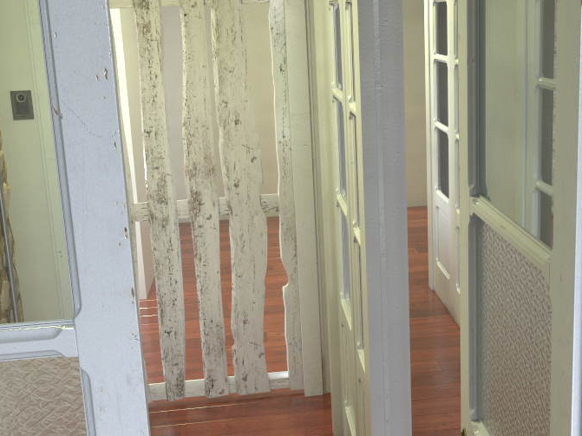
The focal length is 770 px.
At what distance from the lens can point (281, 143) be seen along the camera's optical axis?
3718 mm

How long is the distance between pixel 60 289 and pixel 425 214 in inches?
257

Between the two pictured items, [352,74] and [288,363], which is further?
[288,363]

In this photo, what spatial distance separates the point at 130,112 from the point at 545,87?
4.51 meters

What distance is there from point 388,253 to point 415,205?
5.49 m

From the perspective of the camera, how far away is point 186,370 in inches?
173

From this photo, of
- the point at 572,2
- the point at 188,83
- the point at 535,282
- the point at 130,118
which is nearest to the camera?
the point at 572,2

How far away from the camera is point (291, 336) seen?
3981mm

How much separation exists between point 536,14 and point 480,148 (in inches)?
13.5

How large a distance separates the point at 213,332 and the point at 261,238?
540mm

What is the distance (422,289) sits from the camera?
5.36 meters

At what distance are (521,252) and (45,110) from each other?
67 centimetres

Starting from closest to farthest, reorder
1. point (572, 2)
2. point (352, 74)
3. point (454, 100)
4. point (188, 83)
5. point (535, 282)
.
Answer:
point (572, 2) < point (535, 282) < point (352, 74) < point (188, 83) < point (454, 100)

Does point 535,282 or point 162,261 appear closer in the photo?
point 535,282

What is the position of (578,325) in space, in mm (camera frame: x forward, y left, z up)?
(923, -350, -131)

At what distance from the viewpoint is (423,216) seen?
7.17m

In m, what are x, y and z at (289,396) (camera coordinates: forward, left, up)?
(4.03, 0.01, -0.91)

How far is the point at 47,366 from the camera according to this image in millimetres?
894

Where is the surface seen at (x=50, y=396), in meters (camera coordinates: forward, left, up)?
(0.90, 0.27, -0.20)

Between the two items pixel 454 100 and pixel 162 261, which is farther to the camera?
pixel 454 100

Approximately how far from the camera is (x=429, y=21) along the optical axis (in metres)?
4.84

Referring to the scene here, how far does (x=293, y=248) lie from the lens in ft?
12.7

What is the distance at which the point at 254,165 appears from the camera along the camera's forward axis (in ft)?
12.3
